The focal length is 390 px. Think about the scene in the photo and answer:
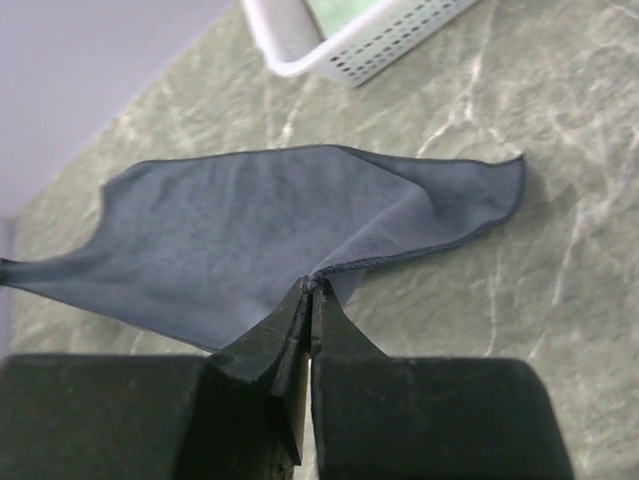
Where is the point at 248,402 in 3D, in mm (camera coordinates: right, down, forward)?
(-9, 20, 47)

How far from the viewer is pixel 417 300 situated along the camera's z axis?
35.3cm

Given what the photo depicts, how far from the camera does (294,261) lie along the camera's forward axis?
0.434 metres

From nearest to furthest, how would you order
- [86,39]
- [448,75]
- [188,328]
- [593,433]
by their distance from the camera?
[593,433] < [448,75] < [188,328] < [86,39]

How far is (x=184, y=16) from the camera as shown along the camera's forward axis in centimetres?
60.1

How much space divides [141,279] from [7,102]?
1.360 ft

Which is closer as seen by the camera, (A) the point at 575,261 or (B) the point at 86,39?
(A) the point at 575,261

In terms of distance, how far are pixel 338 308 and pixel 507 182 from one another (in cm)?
27.2

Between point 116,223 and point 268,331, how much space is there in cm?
63.8

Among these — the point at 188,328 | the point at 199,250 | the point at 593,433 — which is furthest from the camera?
the point at 199,250

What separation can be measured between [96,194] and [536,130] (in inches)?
27.67

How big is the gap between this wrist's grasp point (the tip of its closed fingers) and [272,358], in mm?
75

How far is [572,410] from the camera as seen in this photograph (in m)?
0.277

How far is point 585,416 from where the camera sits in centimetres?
27.2

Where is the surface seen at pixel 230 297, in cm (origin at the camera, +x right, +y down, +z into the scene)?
(-11.6, 7.1, 46.9)

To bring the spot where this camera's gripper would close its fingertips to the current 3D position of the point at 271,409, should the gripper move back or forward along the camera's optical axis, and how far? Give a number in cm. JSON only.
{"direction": "back", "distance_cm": 9.7}

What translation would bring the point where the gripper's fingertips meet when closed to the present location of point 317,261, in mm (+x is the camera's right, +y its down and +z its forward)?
(-6, 7, 268)

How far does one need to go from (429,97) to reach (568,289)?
216 mm

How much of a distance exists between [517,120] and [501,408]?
1.181 ft

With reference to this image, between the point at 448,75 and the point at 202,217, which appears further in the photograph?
the point at 202,217

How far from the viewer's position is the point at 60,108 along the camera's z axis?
69.0cm

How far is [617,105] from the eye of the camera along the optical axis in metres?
0.299

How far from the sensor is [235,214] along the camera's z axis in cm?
49.6

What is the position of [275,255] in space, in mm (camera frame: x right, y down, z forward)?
(-60, 20, 451)

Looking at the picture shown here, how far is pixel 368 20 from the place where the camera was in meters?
0.313

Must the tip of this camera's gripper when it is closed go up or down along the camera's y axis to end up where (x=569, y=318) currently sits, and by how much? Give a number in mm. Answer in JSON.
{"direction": "down", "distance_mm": 41}
